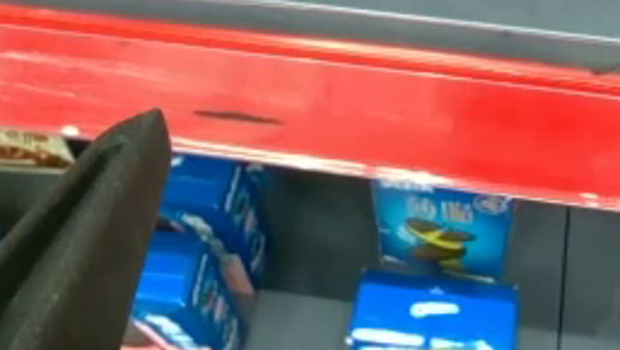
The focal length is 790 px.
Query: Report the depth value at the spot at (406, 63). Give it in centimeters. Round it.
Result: 21 centimetres
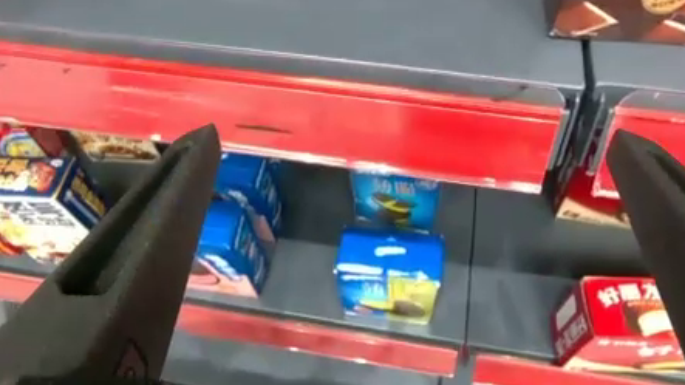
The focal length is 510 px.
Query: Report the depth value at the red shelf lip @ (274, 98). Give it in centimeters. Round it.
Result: 22 centimetres
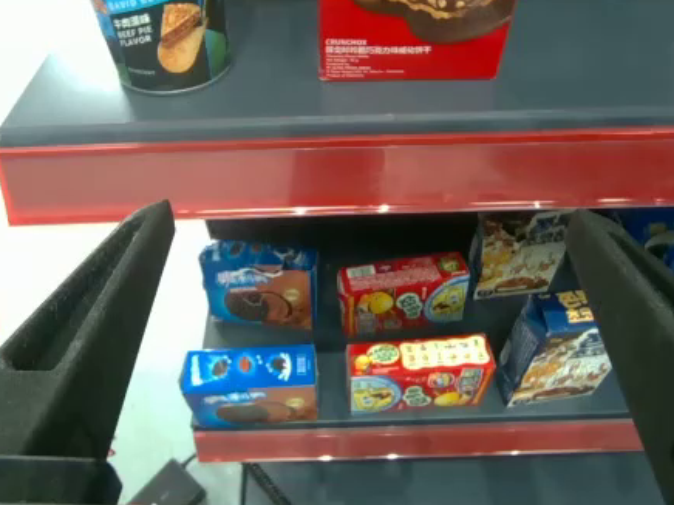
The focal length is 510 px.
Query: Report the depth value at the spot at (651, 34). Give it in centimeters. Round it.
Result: 31 centimetres
